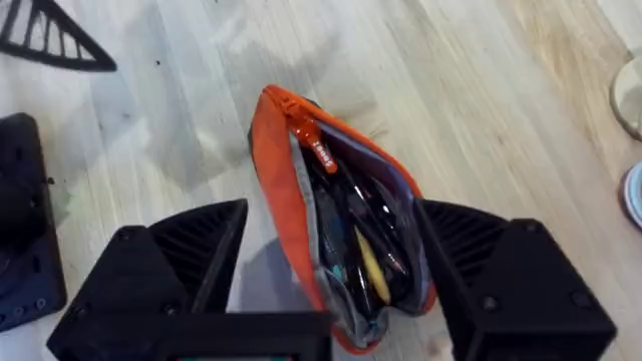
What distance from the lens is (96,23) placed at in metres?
0.406

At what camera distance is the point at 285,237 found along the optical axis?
27.6 cm

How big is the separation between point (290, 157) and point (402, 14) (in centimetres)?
23.8

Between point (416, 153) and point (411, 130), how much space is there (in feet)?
0.081

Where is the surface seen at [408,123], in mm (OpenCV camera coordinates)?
(84, -52, 369)

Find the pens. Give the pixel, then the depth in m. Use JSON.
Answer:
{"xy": [362, 231], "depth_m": 0.300}

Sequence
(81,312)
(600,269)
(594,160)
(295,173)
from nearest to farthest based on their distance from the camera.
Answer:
(81,312) < (295,173) < (600,269) < (594,160)

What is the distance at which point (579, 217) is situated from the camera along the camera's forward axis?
341 mm

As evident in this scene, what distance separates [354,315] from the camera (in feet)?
0.905

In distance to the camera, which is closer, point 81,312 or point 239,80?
point 81,312

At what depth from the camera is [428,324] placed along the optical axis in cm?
32.0

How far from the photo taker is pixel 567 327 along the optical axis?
99 millimetres

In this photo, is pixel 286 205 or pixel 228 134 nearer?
pixel 286 205

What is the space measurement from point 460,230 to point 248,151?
10.15 inches

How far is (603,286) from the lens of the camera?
325 millimetres

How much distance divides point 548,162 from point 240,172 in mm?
299

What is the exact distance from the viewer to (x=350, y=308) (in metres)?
0.274

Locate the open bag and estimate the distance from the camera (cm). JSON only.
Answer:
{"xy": [281, 181], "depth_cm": 27.6}

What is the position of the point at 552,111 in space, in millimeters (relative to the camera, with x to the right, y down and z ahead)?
(228, -64, 369)
